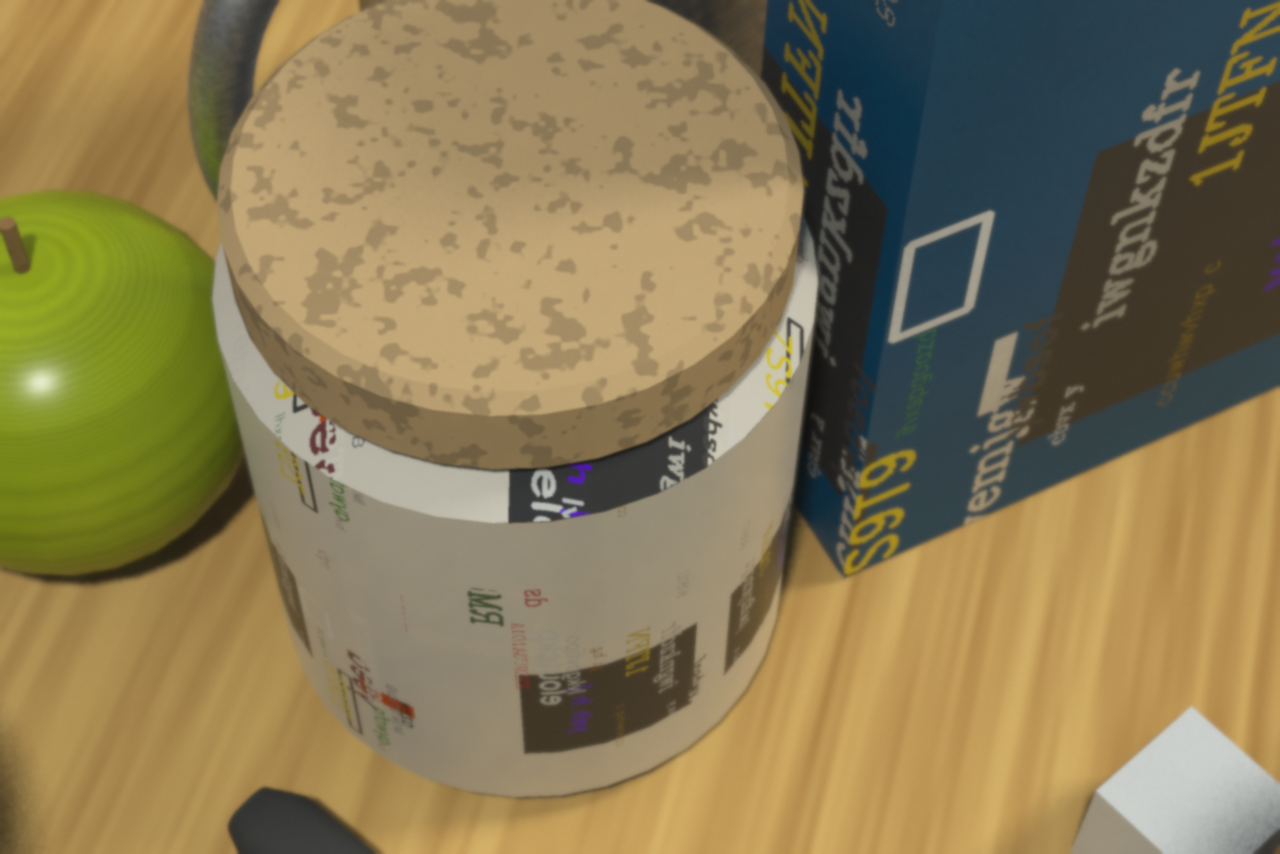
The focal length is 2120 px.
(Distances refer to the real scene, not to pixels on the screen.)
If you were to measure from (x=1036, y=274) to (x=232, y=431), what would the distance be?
0.413 ft

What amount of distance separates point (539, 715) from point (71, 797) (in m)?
0.080

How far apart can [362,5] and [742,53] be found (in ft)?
0.207

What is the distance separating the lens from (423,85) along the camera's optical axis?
10.91 inches

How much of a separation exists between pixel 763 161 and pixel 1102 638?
12.0 cm

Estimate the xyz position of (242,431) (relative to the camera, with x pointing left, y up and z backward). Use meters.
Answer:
(0.054, -0.001, -0.290)

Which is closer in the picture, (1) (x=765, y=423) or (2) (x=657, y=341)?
(2) (x=657, y=341)

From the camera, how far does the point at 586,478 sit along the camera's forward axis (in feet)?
0.859

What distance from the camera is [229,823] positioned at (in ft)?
1.041

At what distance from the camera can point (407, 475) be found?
0.262 metres

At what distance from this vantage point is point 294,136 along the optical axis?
10.69 inches

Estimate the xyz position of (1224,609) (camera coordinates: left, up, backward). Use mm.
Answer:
(-97, -30, -352)

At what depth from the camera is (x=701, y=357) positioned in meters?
0.254

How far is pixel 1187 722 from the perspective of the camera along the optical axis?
0.316 meters

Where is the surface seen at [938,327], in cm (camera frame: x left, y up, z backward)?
(-4.3, 1.4, -30.5)

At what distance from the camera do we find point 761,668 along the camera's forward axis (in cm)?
34.4

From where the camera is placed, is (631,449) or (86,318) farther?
(86,318)

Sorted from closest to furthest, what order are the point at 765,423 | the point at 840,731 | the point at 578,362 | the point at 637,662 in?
the point at 578,362 < the point at 765,423 < the point at 637,662 < the point at 840,731

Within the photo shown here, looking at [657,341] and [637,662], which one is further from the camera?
[637,662]

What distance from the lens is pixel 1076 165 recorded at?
0.290m

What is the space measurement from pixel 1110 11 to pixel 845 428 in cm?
8.5

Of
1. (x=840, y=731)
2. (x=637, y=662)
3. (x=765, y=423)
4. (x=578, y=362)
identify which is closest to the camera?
(x=578, y=362)

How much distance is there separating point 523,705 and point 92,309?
87mm
